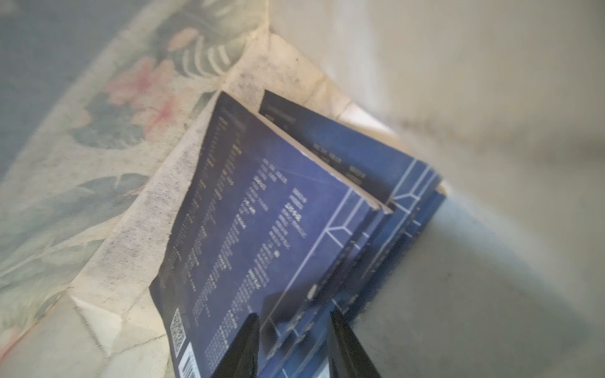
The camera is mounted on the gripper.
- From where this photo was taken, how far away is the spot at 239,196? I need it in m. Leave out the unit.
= 0.112
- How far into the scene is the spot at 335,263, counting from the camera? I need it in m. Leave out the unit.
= 0.078
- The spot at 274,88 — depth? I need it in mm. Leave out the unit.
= 130
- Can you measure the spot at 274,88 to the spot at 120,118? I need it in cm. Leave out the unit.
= 8.2
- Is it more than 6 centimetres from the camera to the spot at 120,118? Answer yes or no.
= yes
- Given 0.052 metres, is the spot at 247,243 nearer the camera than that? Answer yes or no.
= no
